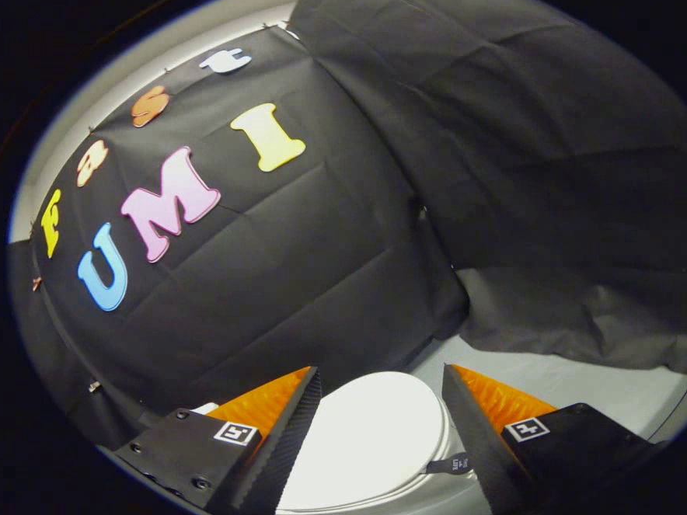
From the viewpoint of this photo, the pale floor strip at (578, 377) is 36.9 centimetres away.
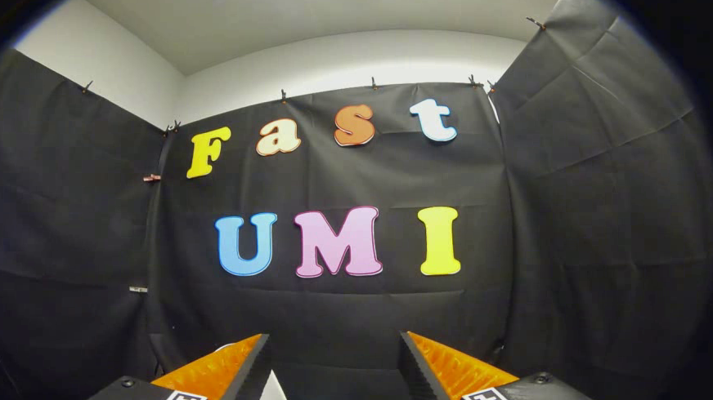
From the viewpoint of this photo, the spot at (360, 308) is 91.1 centimetres away.
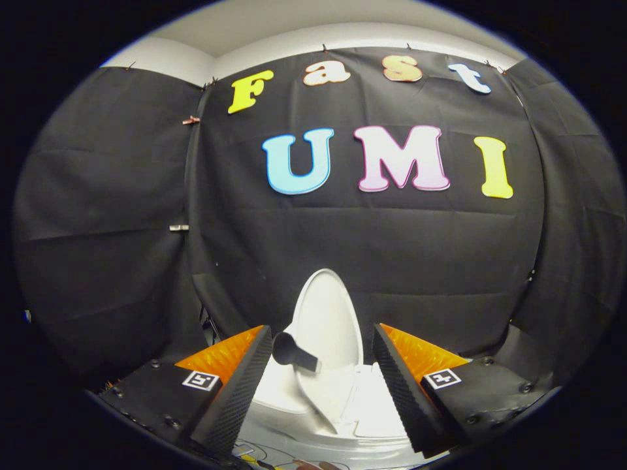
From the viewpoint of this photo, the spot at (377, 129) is 72.5 centimetres away.
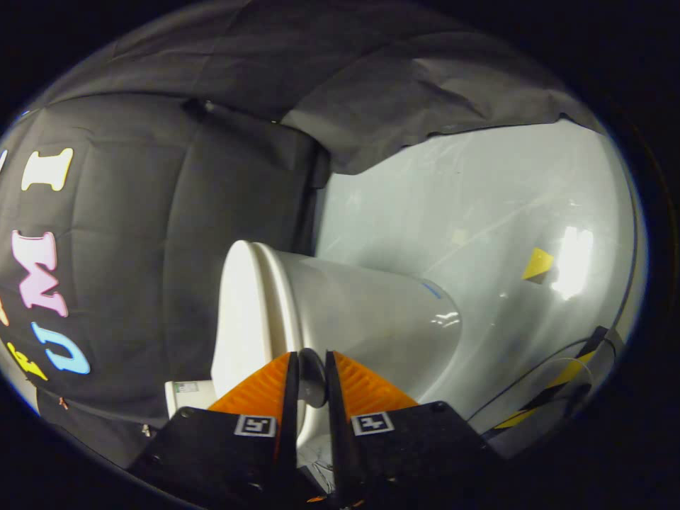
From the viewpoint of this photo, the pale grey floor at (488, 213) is 34.4 centimetres away.
